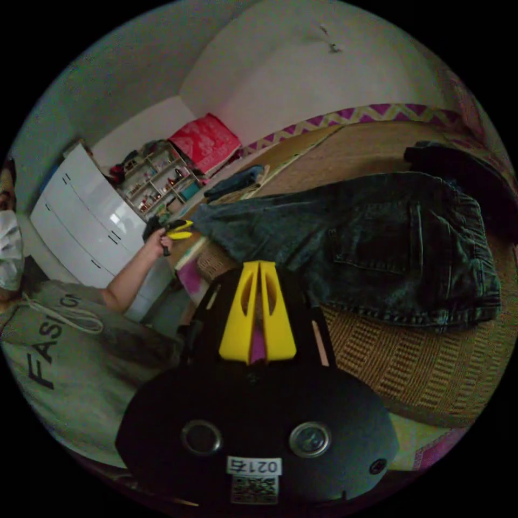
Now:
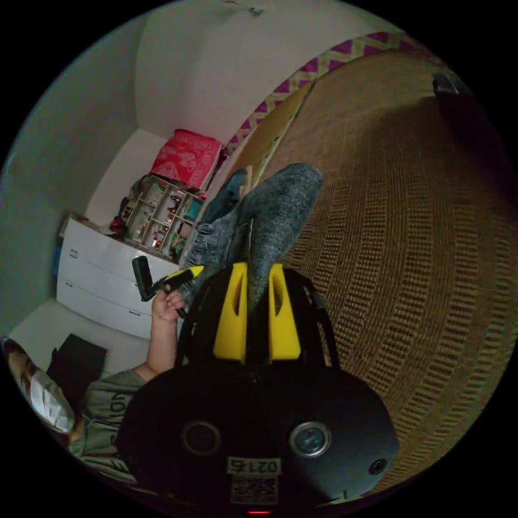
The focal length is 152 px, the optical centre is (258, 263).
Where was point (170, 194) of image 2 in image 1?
[176, 167]
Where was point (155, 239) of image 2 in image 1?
[143, 202]
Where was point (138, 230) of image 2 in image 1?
[132, 187]
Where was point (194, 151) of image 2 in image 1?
[215, 139]
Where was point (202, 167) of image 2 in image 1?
[216, 156]
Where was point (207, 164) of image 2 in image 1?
[221, 156]
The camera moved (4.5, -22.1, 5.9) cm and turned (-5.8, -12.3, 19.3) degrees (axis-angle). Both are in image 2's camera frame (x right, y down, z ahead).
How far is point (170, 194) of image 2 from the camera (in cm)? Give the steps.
In image 1: (176, 167)
Lens distortion: too large to triangulate
Depth ≈ 241.1 cm
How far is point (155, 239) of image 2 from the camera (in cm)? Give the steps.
In image 1: (143, 202)
Lens distortion: too large to triangulate
Depth ≈ 250.0 cm
